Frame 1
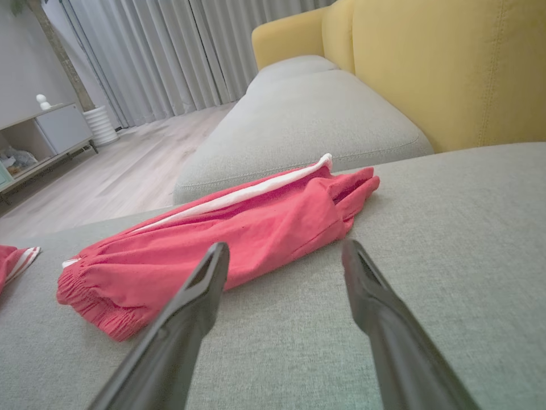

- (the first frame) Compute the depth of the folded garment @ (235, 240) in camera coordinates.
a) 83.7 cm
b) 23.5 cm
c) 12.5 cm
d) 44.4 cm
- b)
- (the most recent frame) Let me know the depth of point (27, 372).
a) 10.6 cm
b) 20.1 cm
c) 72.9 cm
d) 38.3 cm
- b)
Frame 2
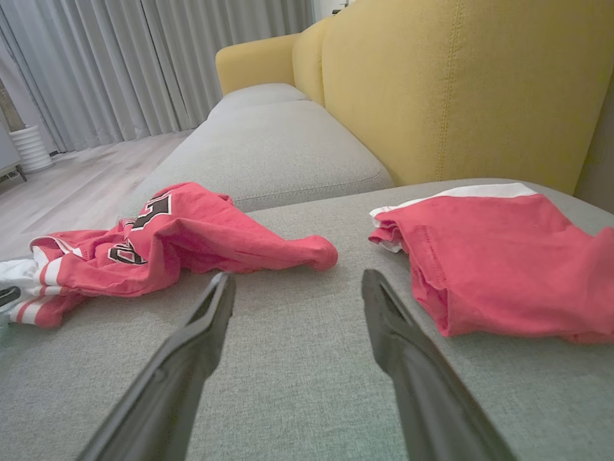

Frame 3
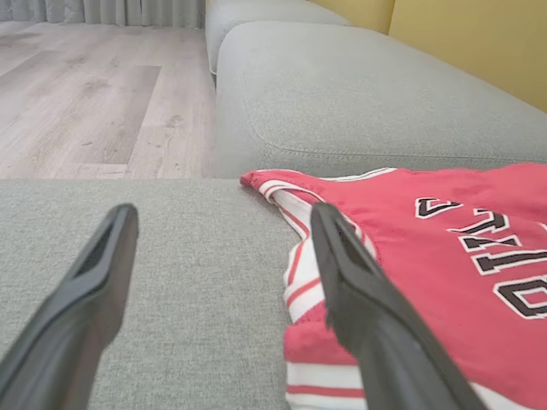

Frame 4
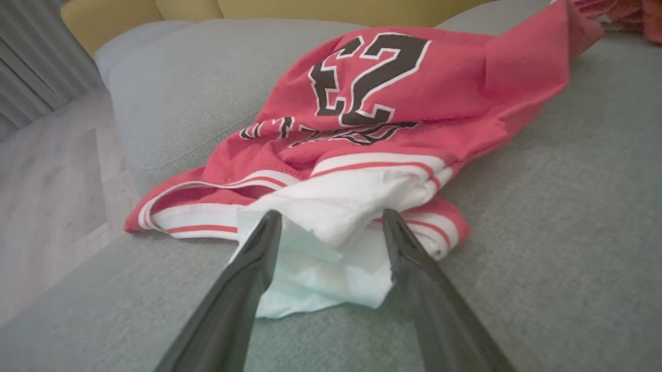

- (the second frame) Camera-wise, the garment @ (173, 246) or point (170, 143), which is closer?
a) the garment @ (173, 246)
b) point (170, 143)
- a)
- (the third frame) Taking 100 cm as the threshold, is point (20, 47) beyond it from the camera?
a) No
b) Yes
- b)
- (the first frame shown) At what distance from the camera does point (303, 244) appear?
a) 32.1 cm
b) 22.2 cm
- b)
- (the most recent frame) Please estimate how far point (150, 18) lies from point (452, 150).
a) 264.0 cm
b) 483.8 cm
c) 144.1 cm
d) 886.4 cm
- a)
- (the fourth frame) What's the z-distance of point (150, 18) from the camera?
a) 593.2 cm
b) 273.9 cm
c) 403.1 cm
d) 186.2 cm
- d)
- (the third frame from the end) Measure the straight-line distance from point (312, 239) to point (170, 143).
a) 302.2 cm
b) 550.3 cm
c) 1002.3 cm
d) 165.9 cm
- a)
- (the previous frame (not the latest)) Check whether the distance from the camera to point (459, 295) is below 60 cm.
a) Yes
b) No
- a)
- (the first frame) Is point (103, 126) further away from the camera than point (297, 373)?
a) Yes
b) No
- a)
